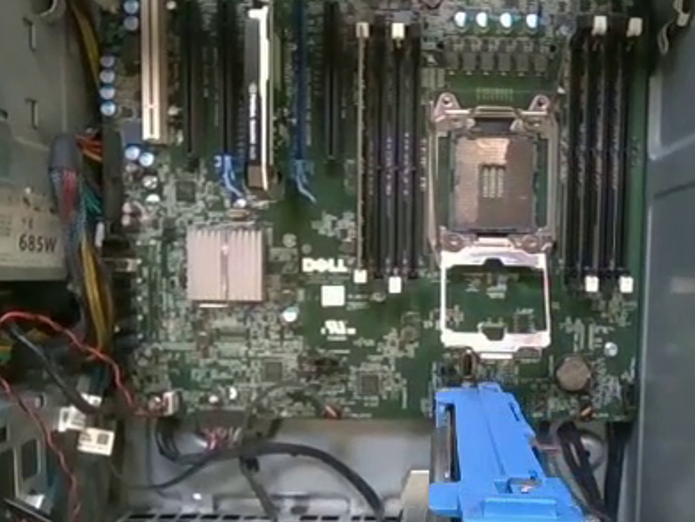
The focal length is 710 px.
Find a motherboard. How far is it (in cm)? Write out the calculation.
Pixel: (394, 176)
Opposite edges: (107, 164), (640, 164)
Size in the image = 640 - 107 = 533 px
True size: about 31.6 cm
Distance from the camera = focal length * true size / size in the image = 710 * 31.6 / 533 = 42.1 cm
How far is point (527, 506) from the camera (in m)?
0.118
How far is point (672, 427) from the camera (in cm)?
37.7
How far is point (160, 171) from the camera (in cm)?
42.1
